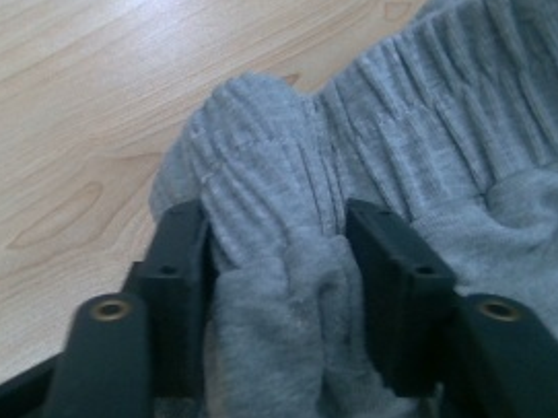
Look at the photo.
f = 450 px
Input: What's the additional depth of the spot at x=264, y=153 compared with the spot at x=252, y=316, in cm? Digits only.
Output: 2.2
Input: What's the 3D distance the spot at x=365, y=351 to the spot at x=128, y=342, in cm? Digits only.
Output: 5.0
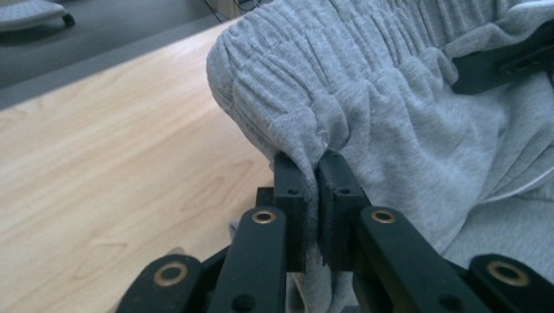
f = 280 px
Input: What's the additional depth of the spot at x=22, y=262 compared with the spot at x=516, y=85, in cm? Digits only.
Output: 3.6
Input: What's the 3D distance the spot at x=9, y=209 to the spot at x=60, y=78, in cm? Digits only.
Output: 133.4
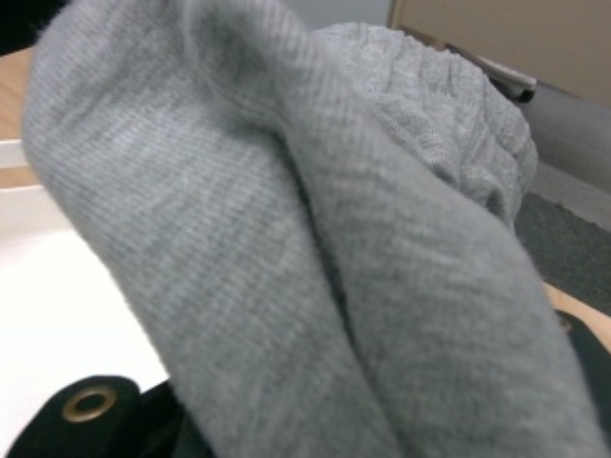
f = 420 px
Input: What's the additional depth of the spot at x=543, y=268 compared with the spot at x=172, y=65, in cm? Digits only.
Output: 105.9
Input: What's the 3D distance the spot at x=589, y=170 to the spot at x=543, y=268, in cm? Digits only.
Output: 57.2
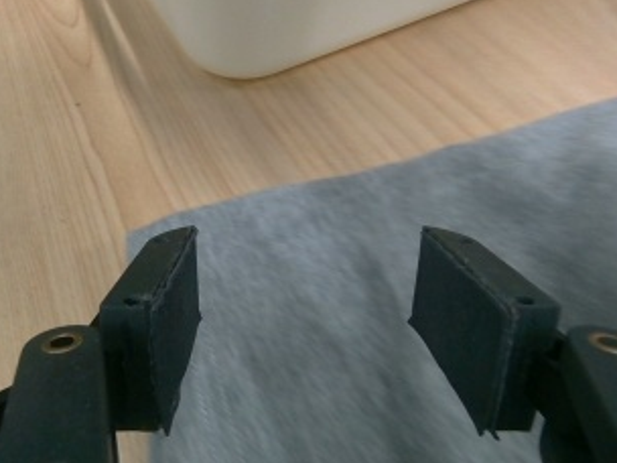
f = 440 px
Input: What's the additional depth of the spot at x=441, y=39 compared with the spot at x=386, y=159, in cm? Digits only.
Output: 4.0
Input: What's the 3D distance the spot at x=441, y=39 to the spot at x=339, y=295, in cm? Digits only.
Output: 14.3
